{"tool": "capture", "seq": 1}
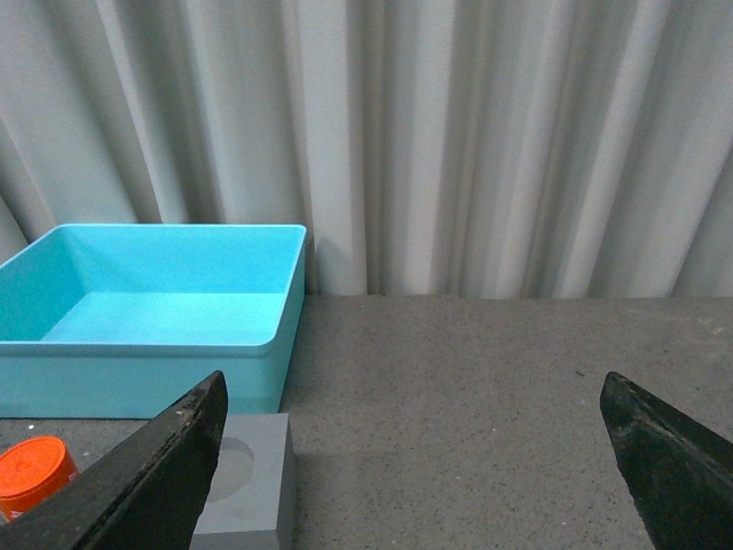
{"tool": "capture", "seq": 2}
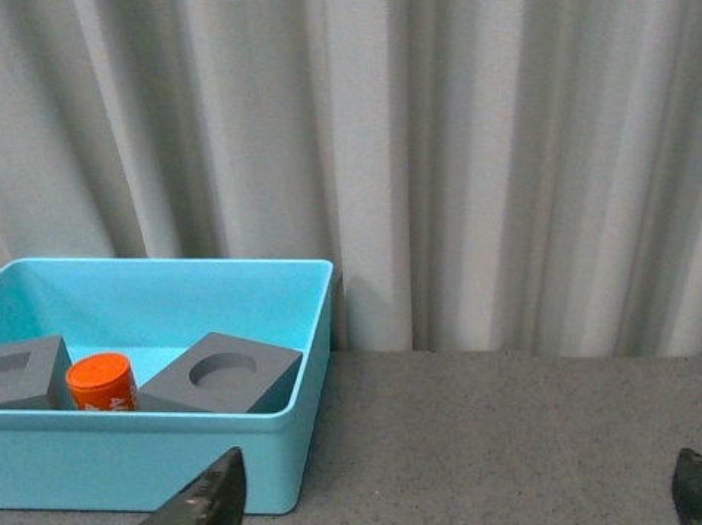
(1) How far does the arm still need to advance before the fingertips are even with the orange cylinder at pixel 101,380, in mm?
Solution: ~281 mm
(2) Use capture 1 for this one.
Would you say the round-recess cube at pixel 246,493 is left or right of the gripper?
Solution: Left
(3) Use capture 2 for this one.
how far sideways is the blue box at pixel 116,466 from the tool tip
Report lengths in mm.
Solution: Left: 200 mm
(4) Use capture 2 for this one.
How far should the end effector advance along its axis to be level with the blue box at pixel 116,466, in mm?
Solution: ~222 mm
